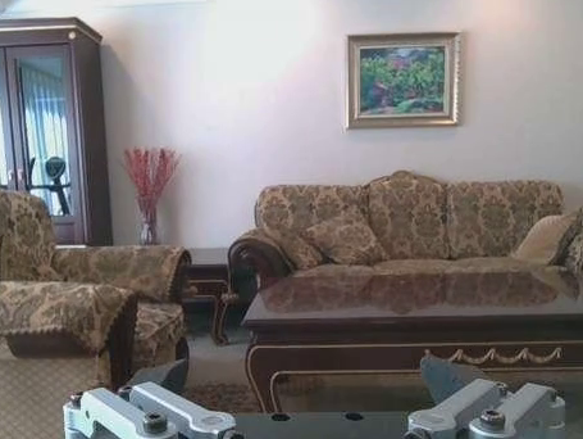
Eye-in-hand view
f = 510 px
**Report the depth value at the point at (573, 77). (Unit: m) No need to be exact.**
3.7 meters

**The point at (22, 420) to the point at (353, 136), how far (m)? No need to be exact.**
2.9 meters

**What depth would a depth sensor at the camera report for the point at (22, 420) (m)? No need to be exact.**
1.6 meters

